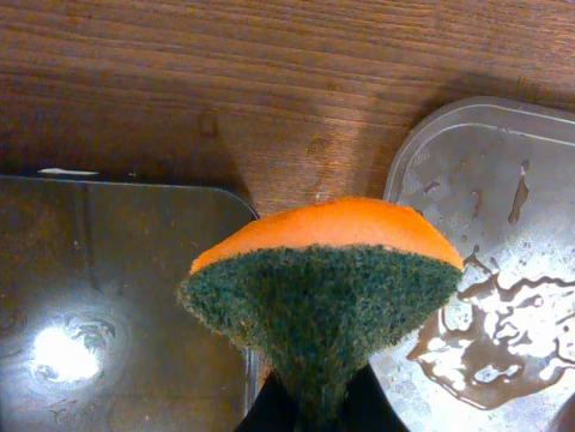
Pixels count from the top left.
Query: Depth reading at the orange-green sponge at [325, 288]?
A) 70 mm B) 129 mm
Result: A
Query: depth from camera for the black tray at [61, 299]
A) 242 mm B) 452 mm
Result: A
Query: In this image, which is closer: the spot at [127, 72] or the spot at [304, 311]?
A) the spot at [304, 311] B) the spot at [127, 72]
Result: A
Query: At what distance from the camera does the spot at [350, 246] appear?
A) 24 mm B) 41 mm C) 67 mm
Result: C
